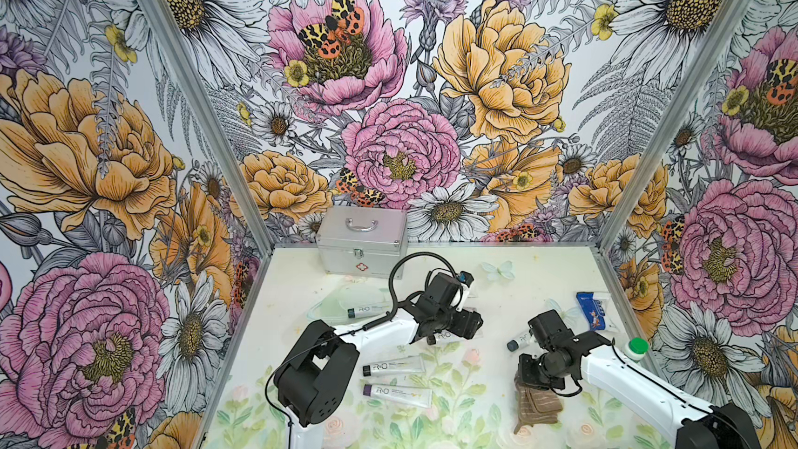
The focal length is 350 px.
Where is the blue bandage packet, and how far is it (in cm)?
(594, 312), 102.1 cm
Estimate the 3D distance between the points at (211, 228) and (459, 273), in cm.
67.6
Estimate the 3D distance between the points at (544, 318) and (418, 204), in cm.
59.6
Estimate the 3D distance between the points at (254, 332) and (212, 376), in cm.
15.1
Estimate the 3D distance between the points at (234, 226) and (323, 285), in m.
0.314
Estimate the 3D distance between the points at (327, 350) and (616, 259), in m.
1.064
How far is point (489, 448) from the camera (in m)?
0.822
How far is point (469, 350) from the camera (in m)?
0.980
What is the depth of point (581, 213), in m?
1.181
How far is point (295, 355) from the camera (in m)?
0.529
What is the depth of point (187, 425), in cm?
85.4
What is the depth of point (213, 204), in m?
0.962
